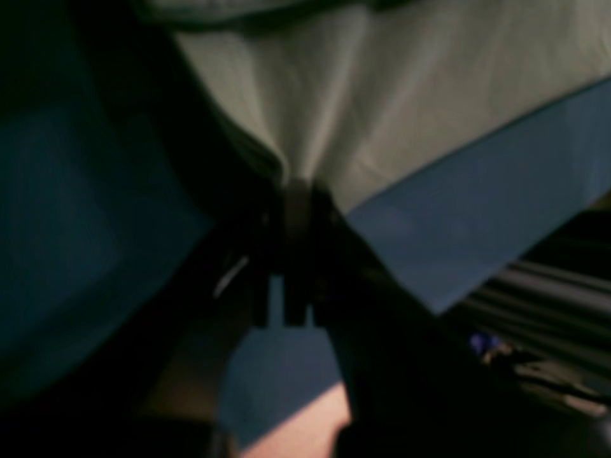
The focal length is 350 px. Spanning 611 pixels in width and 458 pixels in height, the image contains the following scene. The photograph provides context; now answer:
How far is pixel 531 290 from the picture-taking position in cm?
32.5

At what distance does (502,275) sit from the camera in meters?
0.35

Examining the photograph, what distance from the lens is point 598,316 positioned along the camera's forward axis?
0.928ft

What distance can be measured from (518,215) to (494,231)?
0.071ft

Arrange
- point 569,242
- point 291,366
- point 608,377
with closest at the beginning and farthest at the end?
point 291,366
point 608,377
point 569,242

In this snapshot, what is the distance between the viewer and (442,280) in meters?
0.19

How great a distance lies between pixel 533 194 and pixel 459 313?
7.70 inches

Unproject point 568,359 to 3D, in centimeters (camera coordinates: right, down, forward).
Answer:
(22.4, 11.2, 30.1)

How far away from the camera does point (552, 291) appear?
0.32 m

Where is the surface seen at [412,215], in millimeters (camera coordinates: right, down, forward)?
(52, -6, 173)

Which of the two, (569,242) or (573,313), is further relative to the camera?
(569,242)

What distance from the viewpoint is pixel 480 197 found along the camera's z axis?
194 mm

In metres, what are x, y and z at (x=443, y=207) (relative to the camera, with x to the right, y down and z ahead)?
(0.071, -0.011, 0.182)

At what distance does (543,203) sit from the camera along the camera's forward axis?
0.728ft

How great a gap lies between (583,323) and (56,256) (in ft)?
1.18

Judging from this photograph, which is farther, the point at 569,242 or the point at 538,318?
the point at 569,242

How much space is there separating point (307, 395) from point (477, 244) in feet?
0.41

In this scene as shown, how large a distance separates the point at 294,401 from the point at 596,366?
0.28 m

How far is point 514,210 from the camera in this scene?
0.21 m

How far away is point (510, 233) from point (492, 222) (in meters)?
0.02

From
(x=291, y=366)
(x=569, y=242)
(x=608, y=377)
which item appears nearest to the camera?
(x=291, y=366)

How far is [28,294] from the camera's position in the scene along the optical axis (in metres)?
0.10
